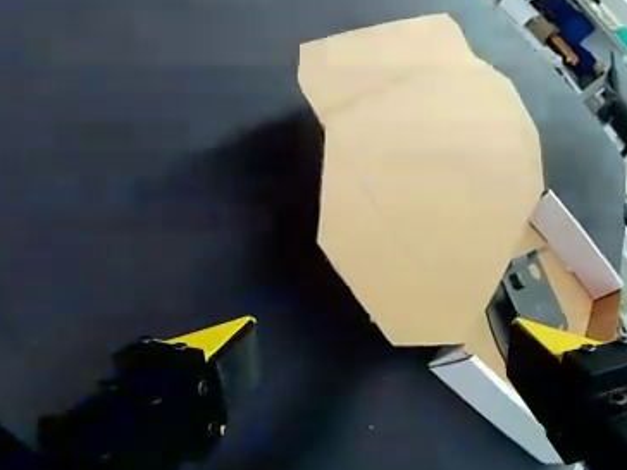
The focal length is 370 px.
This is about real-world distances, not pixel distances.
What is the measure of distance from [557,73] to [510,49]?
0.160 m

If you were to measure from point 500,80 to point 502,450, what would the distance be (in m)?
0.297

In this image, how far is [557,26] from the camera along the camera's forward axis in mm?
2912

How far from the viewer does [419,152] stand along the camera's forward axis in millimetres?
186

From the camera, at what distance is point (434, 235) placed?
7.02 inches

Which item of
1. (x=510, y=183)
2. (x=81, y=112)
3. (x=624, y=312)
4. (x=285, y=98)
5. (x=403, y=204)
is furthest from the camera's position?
(x=624, y=312)

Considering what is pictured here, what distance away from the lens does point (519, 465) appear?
19.5cm

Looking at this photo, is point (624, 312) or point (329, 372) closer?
point (329, 372)

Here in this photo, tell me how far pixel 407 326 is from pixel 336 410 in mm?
66

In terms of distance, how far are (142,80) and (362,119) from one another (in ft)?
0.533

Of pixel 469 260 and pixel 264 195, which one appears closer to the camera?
pixel 469 260

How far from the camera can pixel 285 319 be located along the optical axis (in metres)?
0.194

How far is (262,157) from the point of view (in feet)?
0.757

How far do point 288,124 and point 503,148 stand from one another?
0.159 metres

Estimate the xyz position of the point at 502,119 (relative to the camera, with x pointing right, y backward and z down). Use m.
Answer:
(0.144, -0.244, -0.089)

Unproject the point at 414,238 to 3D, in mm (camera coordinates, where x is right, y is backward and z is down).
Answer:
(48, -171, 2)

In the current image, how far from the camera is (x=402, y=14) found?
1.270 feet

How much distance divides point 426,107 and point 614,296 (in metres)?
0.280

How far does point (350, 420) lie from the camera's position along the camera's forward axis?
18.0cm

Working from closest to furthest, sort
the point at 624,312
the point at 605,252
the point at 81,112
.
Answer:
the point at 81,112 → the point at 605,252 → the point at 624,312

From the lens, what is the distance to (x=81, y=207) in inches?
6.88

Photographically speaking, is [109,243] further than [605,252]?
No

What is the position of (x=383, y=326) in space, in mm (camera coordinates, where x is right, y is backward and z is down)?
(29, -153, 40)
